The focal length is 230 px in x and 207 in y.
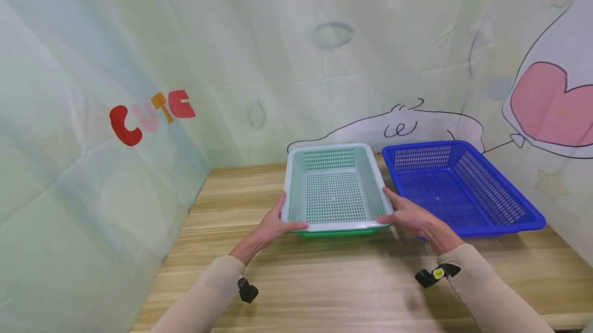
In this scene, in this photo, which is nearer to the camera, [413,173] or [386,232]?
[386,232]

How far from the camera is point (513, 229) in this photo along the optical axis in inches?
18.21

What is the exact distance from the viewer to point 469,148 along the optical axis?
0.68m

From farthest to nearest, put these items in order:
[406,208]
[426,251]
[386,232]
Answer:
[386,232] > [426,251] > [406,208]

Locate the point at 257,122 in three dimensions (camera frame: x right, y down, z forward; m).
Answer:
(-0.163, -0.164, 0.762)

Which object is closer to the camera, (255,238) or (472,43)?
(255,238)

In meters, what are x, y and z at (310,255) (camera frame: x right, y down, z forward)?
(0.013, 0.252, 0.579)

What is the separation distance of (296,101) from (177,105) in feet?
1.20

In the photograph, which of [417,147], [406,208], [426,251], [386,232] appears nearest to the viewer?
[406,208]

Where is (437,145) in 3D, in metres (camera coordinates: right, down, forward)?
(0.418, -0.074, 0.716)

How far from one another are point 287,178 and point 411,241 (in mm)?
373

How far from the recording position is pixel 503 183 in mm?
566

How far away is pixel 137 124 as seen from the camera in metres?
0.56

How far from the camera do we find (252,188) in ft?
2.60

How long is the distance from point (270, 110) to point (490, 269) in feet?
2.21

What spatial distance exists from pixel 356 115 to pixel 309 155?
211mm

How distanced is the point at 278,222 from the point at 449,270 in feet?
1.11

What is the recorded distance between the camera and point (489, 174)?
0.61 metres

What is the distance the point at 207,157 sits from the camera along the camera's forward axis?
0.85 m

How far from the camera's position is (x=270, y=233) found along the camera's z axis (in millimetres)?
485

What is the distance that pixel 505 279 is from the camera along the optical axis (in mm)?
480

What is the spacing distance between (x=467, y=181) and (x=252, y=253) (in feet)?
2.13

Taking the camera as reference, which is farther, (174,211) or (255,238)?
(174,211)
